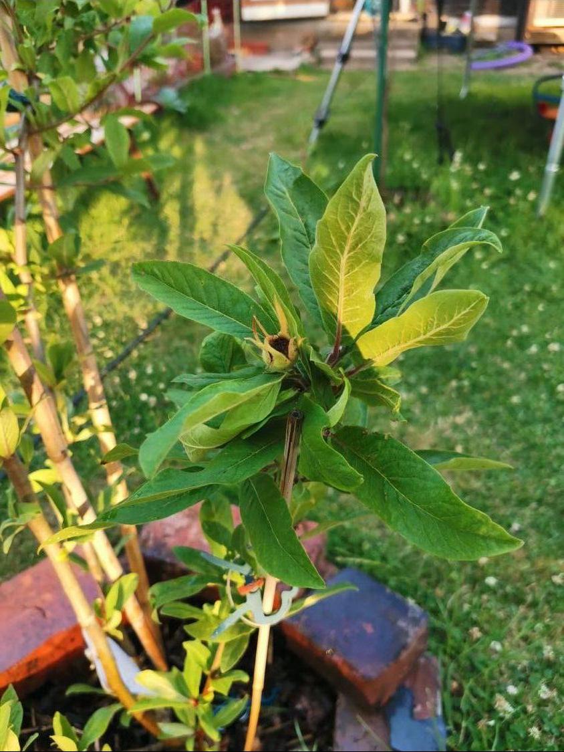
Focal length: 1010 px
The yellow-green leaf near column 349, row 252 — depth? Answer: 26.9 inches.
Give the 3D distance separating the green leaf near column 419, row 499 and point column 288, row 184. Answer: 10.2 inches.
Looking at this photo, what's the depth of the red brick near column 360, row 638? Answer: 48.0 inches.
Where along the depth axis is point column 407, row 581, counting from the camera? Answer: 57.8 inches.
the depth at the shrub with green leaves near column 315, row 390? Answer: 29.0 inches.
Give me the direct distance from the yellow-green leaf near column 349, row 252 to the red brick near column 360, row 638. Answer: 26.4 inches.
